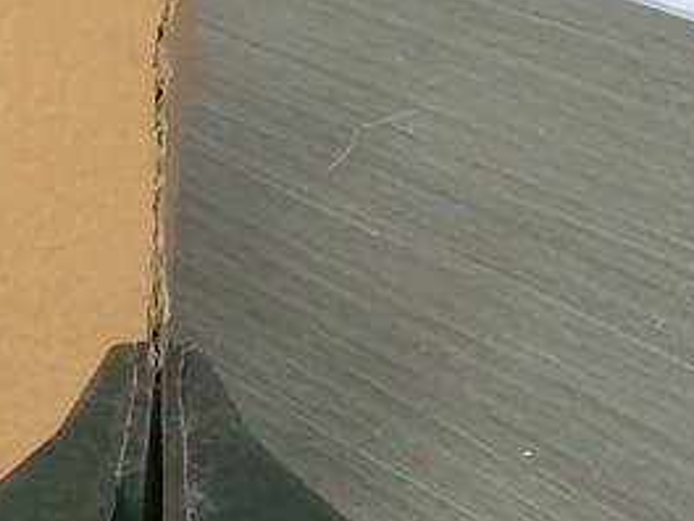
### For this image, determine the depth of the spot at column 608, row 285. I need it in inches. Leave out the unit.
16.5

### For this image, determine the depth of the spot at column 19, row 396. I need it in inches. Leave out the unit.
10.4

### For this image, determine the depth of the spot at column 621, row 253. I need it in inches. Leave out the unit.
16.9

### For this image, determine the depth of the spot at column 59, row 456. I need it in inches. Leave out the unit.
3.9

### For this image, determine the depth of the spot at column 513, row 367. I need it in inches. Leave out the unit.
15.4

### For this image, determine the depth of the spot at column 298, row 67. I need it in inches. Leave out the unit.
19.8

